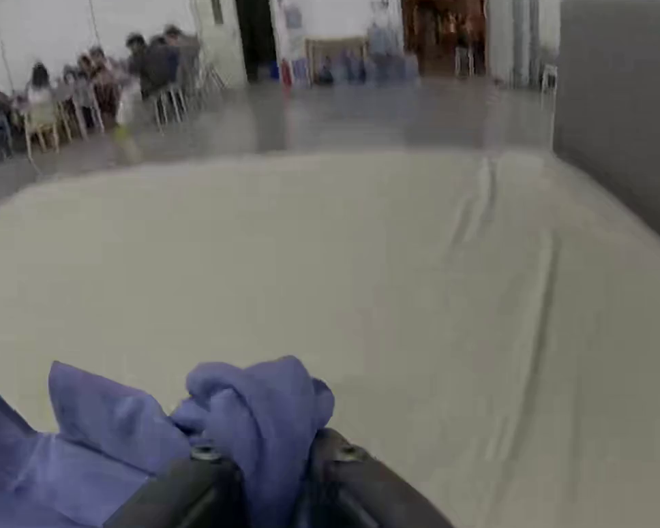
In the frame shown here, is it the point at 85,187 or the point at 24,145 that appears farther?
the point at 24,145

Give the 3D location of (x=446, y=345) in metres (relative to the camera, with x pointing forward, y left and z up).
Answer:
(0.481, -0.152, -0.103)

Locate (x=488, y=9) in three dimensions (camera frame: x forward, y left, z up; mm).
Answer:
(5368, -2831, 4245)

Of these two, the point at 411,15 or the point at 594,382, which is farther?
the point at 411,15

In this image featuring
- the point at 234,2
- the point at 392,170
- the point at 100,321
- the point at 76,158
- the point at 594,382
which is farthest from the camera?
the point at 234,2

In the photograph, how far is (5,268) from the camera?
2.278ft

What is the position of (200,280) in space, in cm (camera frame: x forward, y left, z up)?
(62.3, 21.6, -2.8)

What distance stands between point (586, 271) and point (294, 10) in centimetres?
644.5

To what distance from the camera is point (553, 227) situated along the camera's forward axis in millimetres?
711

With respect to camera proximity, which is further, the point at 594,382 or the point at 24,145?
the point at 24,145

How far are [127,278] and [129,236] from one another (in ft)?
0.59

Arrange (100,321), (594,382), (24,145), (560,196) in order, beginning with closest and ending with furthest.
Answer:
1. (594,382)
2. (100,321)
3. (560,196)
4. (24,145)

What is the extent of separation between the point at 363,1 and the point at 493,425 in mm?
6810

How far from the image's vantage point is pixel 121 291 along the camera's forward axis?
0.60 meters

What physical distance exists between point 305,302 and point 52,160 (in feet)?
15.16

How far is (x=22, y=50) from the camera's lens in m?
5.27

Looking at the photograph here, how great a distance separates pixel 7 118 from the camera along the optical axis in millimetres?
3914

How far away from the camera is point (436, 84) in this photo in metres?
5.55

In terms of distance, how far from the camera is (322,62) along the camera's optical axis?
222.69 inches

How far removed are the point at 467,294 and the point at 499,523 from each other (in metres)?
0.34

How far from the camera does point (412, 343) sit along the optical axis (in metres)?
0.49

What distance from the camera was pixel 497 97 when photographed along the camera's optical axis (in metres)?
4.76

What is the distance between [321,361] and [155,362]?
8.73 inches
